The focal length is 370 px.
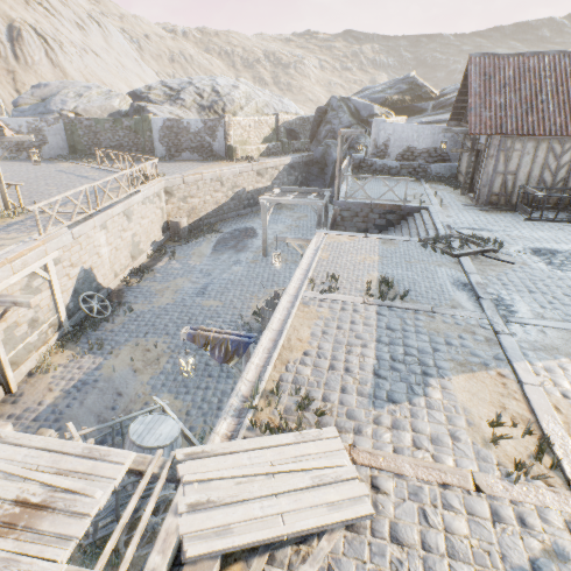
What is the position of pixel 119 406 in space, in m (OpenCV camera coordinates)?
(-4.40, 3.15, 9.89)

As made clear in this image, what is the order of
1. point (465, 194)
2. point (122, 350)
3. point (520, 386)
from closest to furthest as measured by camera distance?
point (520, 386)
point (122, 350)
point (465, 194)

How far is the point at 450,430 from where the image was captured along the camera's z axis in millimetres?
5243

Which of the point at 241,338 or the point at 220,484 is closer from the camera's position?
the point at 220,484

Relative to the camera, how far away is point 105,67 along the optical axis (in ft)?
197

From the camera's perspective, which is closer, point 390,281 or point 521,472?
point 521,472

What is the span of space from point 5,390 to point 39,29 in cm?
6157

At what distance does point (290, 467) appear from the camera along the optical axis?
14.7ft

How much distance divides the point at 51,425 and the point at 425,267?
10435 millimetres

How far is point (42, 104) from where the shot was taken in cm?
2963

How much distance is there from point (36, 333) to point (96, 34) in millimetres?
90114

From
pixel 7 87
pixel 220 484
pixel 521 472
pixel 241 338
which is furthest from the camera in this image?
pixel 7 87

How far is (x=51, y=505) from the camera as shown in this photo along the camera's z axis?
12.7 ft

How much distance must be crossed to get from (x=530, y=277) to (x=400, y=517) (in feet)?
26.0

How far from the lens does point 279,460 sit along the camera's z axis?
4588 millimetres

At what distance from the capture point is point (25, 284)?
1068 cm

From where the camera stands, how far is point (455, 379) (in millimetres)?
6173

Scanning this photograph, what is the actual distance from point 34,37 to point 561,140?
6225 cm

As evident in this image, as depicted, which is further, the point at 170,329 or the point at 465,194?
the point at 465,194

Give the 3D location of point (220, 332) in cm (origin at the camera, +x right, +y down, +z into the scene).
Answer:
(-134, 94, 766)

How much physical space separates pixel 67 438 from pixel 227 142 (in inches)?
980

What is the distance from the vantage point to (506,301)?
856 centimetres

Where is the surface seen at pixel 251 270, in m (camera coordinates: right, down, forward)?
(-1.66, -0.74, 17.71)
